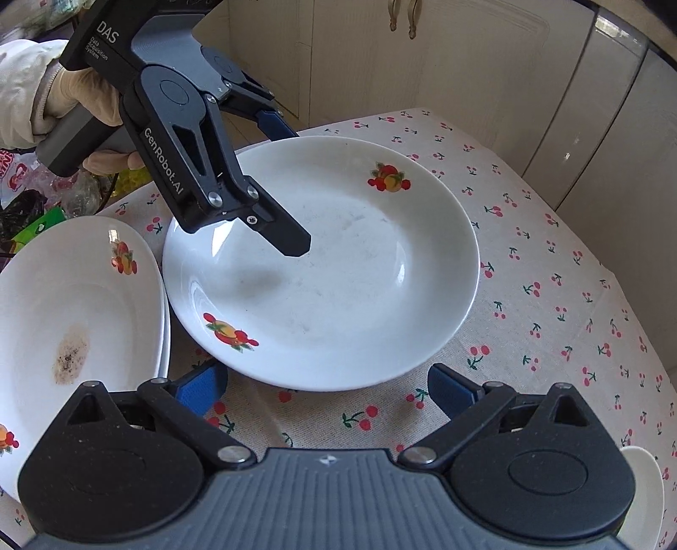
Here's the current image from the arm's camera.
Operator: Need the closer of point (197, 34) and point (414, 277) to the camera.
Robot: point (414, 277)
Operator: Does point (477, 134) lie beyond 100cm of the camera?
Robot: no
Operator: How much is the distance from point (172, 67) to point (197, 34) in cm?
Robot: around 161.7cm
